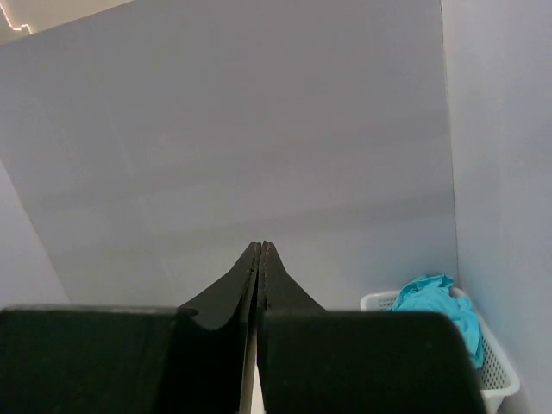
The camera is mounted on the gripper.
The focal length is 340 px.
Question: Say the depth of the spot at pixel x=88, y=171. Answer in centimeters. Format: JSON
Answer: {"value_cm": 93.6}

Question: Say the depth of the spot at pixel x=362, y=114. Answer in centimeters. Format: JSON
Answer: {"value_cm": 78.1}

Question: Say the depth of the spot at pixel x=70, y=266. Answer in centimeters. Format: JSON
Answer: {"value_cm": 106.7}

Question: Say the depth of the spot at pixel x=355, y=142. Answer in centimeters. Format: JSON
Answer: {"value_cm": 80.7}

